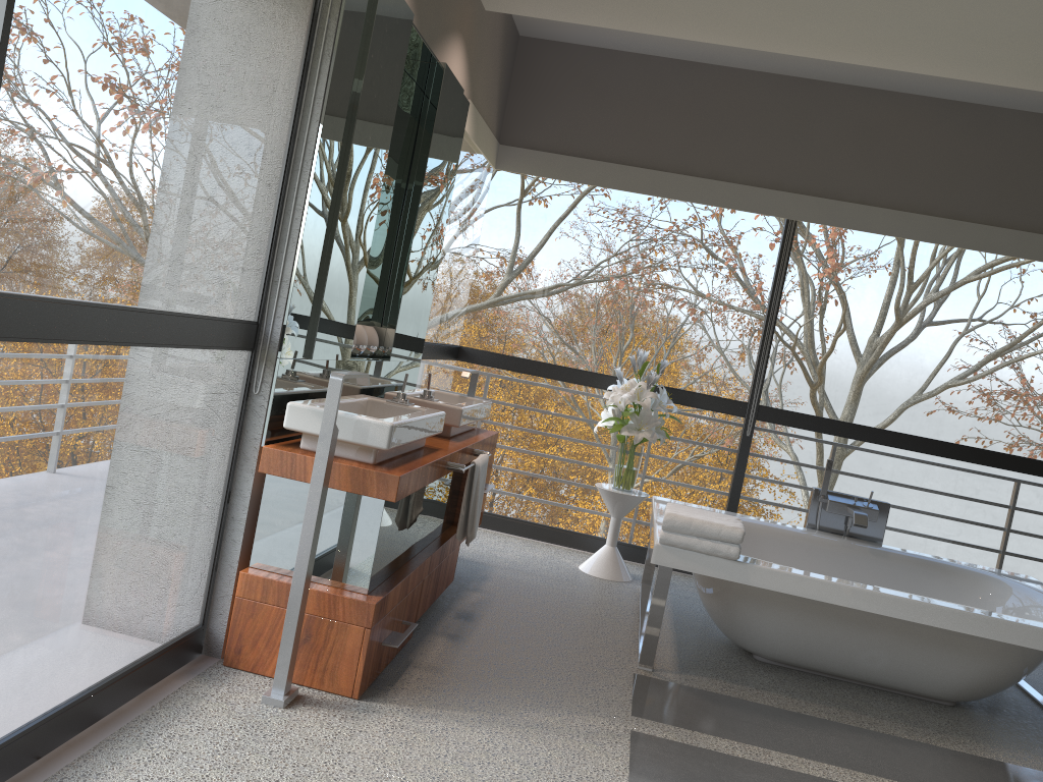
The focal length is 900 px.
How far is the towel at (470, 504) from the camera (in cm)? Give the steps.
Edges: (483, 452), (466, 545)
Actual span ≈ 39.0 cm
Apparent span = √((483 − 466)² + (545 − 452)²) = 95 px
Distance from the camera = focal length × actual span ÷ apparent span = 900 × 39.0 ÷ 95 = 369.5 cm
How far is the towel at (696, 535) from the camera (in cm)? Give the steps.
Edges: (661, 520), (742, 539)
Actual span ≈ 33.7 cm
Apparent span = √((742 − 661)² + (539 − 520)²) = 83 px
Distance from the camera = focal length × actual span ÷ apparent span = 900 × 33.7 ÷ 83 = 365.4 cm
